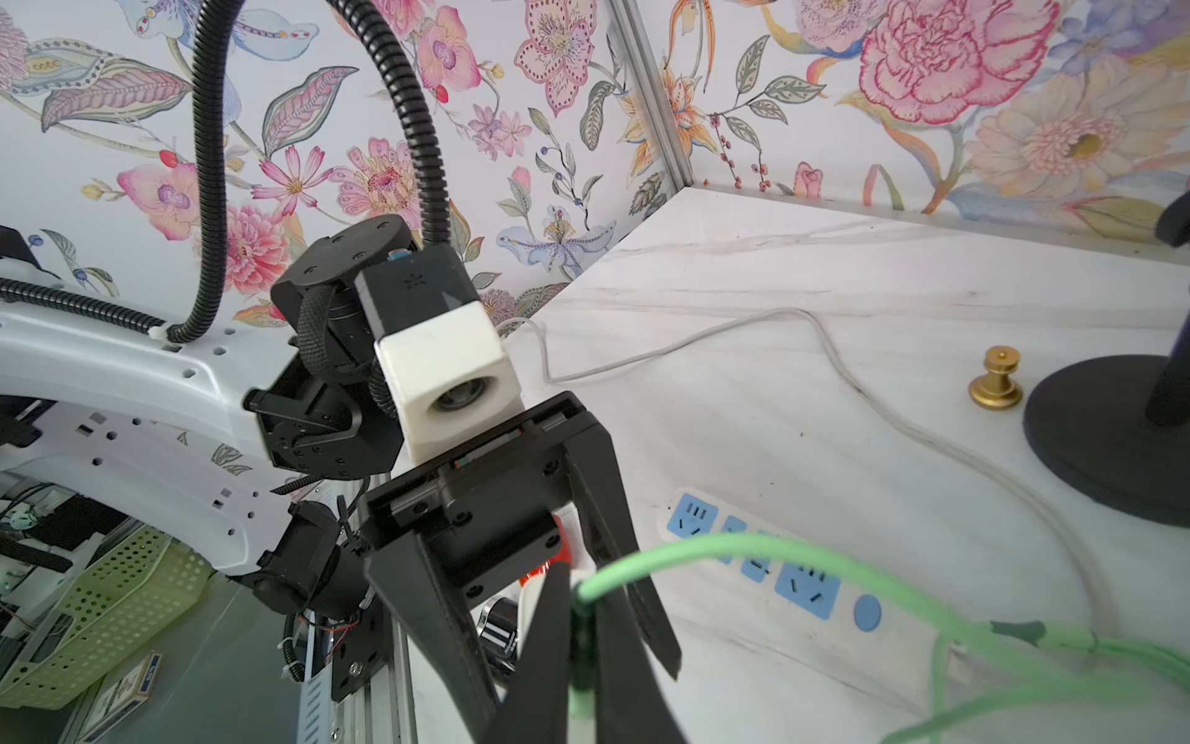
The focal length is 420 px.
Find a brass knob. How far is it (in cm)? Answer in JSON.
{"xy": [993, 389], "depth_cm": 31.1}
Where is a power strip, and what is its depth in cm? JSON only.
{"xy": [877, 639], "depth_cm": 24.4}
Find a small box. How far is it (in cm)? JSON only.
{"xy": [126, 693], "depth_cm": 60.2}
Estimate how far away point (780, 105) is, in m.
0.562
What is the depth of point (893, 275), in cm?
43.5
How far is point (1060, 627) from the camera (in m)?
0.232
